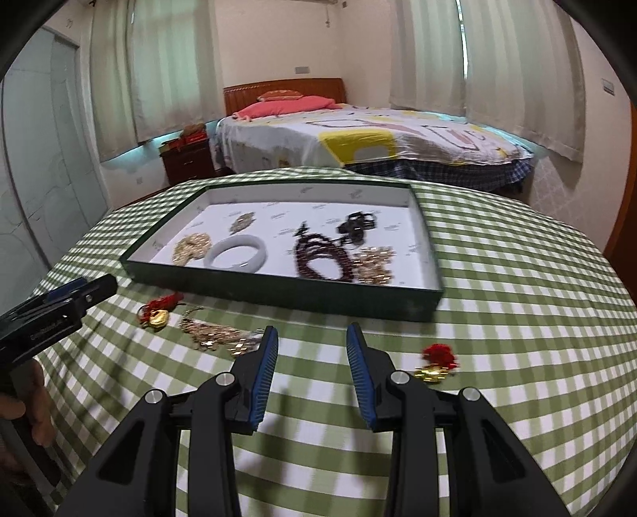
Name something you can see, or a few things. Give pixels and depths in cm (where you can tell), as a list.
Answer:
- dark green tray [278,291]: 18.4 cm
- green-and-white checked tablecloth [518,297]: 17.5 cm
- white bangle [235,255]
- pearl necklace [191,247]
- red-and-gold charm [156,315]: 19.0 cm

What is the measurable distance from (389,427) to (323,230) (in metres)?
0.24

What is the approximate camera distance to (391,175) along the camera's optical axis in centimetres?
60.0

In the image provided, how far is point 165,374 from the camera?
0.498 feet

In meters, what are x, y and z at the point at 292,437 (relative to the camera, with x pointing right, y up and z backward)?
(-0.010, -0.095, -0.118)

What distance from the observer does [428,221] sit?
0.29 m

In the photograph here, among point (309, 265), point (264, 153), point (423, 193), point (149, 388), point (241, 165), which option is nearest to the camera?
point (149, 388)

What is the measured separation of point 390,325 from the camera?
0.17 metres

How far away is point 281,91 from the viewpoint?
70.59 inches

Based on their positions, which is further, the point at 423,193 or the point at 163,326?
the point at 423,193

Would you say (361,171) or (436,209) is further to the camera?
(361,171)

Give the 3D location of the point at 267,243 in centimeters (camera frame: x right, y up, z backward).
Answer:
(-4.8, 3.4, -27.5)

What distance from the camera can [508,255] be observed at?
0.23m

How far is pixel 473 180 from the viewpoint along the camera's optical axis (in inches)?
30.93

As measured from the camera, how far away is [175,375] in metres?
0.15

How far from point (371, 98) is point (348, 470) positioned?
108.46 inches

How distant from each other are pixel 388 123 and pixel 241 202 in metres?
0.72

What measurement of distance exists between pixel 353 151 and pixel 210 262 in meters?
0.46
